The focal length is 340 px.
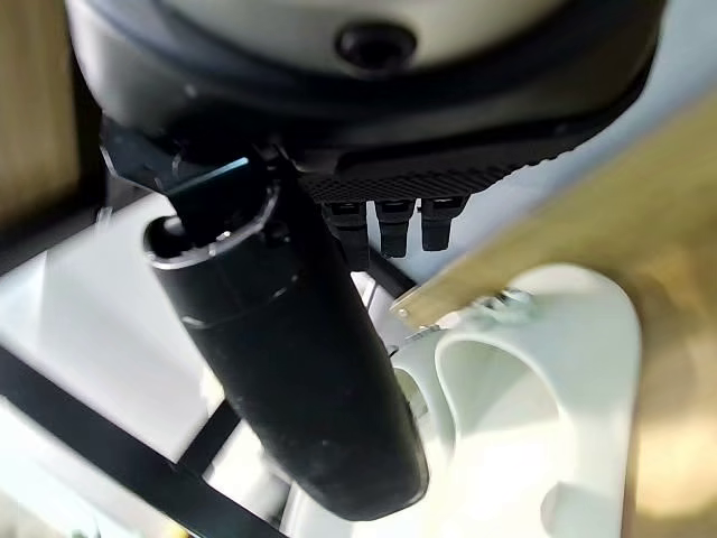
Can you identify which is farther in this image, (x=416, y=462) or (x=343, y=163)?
(x=416, y=462)

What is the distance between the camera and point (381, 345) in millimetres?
77

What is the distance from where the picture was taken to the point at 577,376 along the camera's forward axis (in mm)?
159

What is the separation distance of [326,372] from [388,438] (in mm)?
26

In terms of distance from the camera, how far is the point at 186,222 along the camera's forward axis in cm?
5.6

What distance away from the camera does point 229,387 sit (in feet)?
0.211

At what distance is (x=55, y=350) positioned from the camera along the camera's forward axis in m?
0.234

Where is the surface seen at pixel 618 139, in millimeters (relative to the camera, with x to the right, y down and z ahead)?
(154, -81, 199)

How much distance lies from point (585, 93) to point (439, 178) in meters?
0.024

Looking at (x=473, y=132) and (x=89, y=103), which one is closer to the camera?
(x=473, y=132)

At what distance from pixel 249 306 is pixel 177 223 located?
0.061 ft

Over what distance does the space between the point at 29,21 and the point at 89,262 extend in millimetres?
157

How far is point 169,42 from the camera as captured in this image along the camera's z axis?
0.040m

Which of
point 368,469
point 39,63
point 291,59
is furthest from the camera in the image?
point 39,63

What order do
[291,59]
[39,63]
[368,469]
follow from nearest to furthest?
[291,59] → [368,469] → [39,63]

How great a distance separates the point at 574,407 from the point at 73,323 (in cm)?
31.5

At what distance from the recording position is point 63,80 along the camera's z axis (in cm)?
16.6

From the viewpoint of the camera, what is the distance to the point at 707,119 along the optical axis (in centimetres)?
14.0

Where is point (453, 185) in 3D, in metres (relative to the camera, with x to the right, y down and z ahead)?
(0.018, -0.018, 0.065)

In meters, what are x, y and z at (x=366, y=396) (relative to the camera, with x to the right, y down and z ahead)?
(0.002, 0.025, 0.071)

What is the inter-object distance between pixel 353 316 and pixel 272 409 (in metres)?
0.024

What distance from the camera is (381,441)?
3.02 inches
